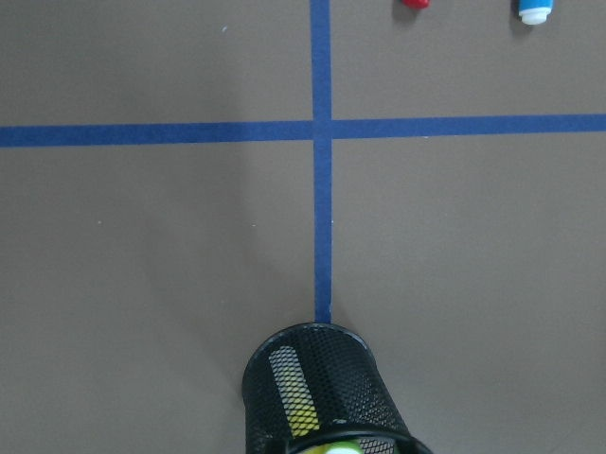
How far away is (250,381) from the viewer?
0.244 metres

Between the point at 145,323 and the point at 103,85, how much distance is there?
12.7 cm

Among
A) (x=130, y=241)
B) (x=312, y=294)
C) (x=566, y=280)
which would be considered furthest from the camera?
(x=566, y=280)

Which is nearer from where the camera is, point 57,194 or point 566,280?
point 57,194

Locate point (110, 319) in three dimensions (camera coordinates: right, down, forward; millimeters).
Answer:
(-106, 52, 240)

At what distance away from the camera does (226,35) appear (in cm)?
21.4

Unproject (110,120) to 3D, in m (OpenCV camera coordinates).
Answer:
(-0.095, -0.052, 0.216)

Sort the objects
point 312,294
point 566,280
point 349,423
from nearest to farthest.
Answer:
point 349,423
point 312,294
point 566,280

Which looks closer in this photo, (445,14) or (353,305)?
(445,14)

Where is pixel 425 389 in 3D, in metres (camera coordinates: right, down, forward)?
(0.078, 0.105, 0.280)

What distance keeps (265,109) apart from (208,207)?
0.060m

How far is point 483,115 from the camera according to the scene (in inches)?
9.49

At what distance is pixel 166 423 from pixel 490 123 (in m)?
0.256

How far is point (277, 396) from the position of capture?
213 millimetres

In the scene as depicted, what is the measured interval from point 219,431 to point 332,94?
8.25 inches

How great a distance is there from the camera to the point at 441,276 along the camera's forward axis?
0.262 meters

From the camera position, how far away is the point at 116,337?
0.798 ft

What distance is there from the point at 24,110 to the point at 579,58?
29.1cm

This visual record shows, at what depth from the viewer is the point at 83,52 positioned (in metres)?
0.207

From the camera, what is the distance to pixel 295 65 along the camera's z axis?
22.1cm

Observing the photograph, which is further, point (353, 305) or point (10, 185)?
point (353, 305)

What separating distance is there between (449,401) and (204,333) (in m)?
0.164

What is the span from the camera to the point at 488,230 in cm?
25.9
